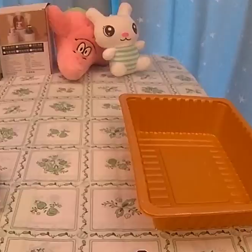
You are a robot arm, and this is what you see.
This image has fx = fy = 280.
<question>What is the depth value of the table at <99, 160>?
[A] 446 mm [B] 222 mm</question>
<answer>A</answer>
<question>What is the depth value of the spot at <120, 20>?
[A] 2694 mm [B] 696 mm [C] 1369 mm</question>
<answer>B</answer>
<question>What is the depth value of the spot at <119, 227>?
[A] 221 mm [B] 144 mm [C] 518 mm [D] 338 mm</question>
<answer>D</answer>
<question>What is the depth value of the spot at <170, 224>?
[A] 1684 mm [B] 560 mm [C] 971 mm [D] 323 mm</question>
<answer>D</answer>
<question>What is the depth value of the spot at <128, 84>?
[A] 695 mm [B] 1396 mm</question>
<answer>A</answer>
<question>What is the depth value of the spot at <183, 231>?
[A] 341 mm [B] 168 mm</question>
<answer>A</answer>
